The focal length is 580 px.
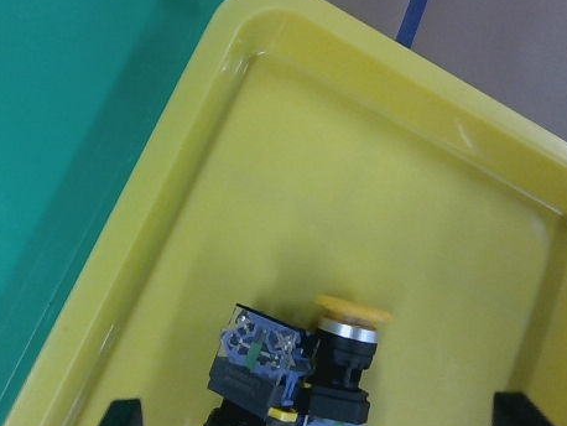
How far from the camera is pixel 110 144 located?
269mm

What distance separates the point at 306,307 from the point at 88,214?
11.4cm

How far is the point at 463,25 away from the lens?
332 millimetres

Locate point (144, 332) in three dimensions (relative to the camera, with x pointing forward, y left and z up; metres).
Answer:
(0.265, 0.064, -0.055)

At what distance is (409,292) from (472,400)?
2.61 inches

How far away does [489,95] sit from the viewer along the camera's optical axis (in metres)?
0.33

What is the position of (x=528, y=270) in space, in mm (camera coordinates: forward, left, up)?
(325, -136, -32)

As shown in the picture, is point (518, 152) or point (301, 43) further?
point (518, 152)

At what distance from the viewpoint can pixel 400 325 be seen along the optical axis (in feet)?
0.99

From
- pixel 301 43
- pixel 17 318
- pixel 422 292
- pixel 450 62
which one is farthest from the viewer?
pixel 450 62

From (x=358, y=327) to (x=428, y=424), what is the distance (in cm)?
7.9

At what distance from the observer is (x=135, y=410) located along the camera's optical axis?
0.457ft

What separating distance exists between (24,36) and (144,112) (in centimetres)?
6.4

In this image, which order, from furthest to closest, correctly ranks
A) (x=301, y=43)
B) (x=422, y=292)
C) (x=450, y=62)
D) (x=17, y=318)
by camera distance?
(x=450, y=62), (x=422, y=292), (x=301, y=43), (x=17, y=318)

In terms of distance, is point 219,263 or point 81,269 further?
point 219,263

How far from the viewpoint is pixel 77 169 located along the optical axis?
0.865 ft

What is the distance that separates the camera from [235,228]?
28.1 centimetres

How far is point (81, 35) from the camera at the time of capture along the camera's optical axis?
270 mm

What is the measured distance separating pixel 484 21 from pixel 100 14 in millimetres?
215

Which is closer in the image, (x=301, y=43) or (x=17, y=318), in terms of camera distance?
(x=17, y=318)

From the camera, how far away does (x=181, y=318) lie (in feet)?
0.89

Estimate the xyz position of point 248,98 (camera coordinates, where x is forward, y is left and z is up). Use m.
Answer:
(0.288, 0.018, 0.058)

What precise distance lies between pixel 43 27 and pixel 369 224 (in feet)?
0.61
